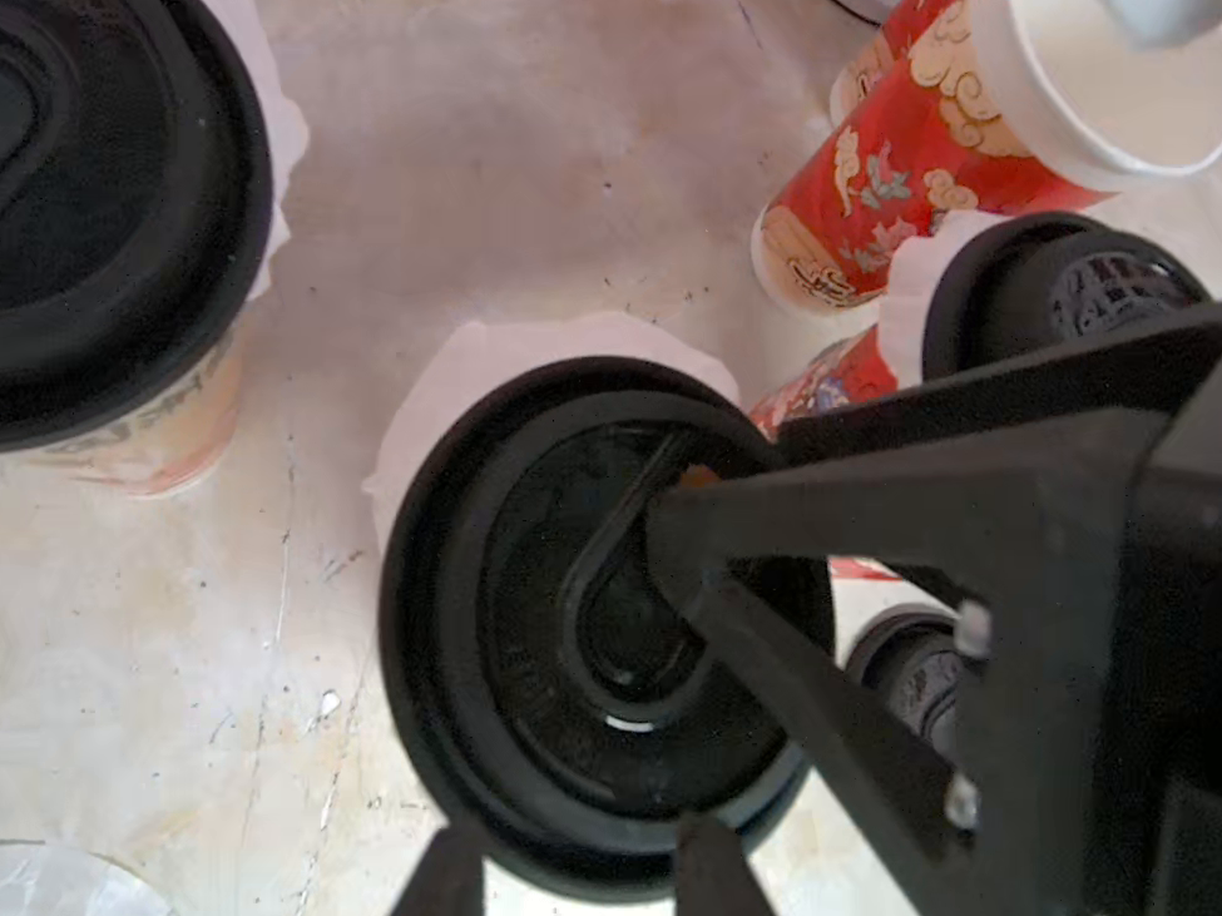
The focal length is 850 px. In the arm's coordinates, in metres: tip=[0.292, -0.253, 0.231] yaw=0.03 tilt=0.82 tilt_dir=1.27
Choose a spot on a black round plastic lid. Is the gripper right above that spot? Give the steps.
Black round plastic lid: pixel (505, 637)
Spot straight below the gripper: (492, 810)
Gap right in the image ≈ 0.001 m
Gap up in the image ≈ 0.025 m
Image right, in the arm's axes = (cos(yaw), sin(yaw)) = (cos(0.03), sin(0.03)) = (1.000, 0.030)
Image up, in the arm's axes = (-sin(yaw), cos(yaw)) = (-0.030, 1.000)
Move = gap right × image right + gap up × image up = 0.001 × (1.000, 0.030) + 0.025 × (-0.030, 1.000) = (0.000, 0.025) m
New position = tip + move = (0.292, -0.253) + (0.000, 0.025) = (0.292, -0.228) m
Distance to move = √(0.000² + 0.025²) = 0.025 m
Lined up (within 0.02 m)? 0.025 ≥ 0.02, so no
